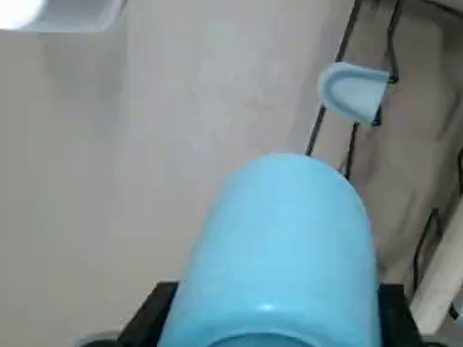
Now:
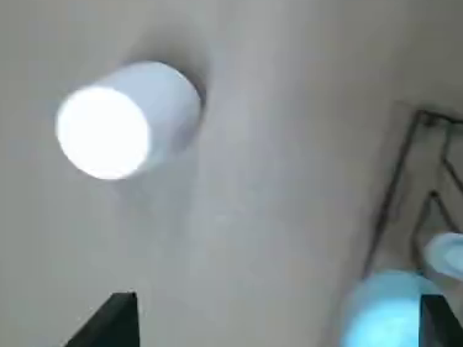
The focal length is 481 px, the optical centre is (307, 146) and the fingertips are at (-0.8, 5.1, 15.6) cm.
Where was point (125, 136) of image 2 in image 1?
out of view
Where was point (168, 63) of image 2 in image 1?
out of view
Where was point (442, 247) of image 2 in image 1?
[329, 79]
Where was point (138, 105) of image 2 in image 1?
out of view
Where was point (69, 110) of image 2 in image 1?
out of view
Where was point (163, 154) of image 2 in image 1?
[76, 15]
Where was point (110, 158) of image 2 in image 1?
[2, 3]
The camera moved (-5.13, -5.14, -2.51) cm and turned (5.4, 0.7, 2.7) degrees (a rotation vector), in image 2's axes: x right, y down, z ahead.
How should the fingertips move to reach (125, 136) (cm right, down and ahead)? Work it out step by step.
Same point in image 1: out of view, so can't triangulate
Estimated depth ≈ 28.1 cm
Right of the camera = (x − centre x) × depth / focal length = (125 − 307) × 28.1 / 481 = -10.6 cm
Down from the camera = (y − centre y) × depth / focal length = (136 − 146) × 28.1 / 481 = -0.6 cm
Offset = (right, down, depth) − fingertips = (-10.6, -0.6, 28.1) − (-0.8, 5.1, 15.6) = (-9.8, -5.7, 12.5) cm
Between the fingers? no
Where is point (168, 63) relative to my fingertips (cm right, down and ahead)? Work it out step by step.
Same point in image 1: out of view, so can't triangulate
Estimated depth ≈ 35.2 cm
Right of the camera = (x − centre x) × depth / focal length = (168 − 307) × 35.2 / 481 = -10.2 cm
Down from the camera = (y − centre y) × depth / focal length = (63 − 146) × 35.2 / 481 = -6.1 cm
Offset = (right, down, depth) − fingertips = (-10.2, -6.1, 35.2) − (-0.8, 5.1, 15.6) = (-9.4, -11.2, 19.6) cm
Between the fingers? no
